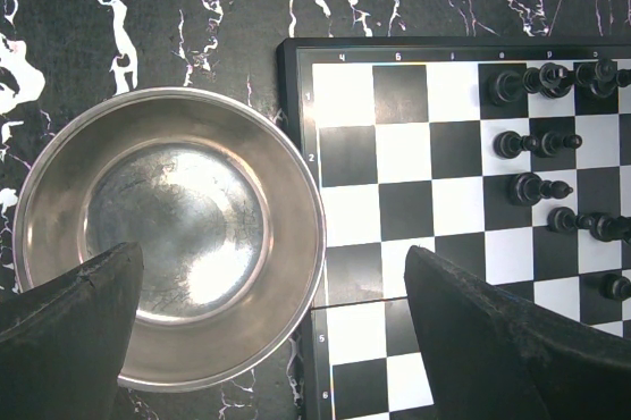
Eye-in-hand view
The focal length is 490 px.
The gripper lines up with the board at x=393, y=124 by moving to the right.
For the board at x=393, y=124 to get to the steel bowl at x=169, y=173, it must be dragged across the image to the left.
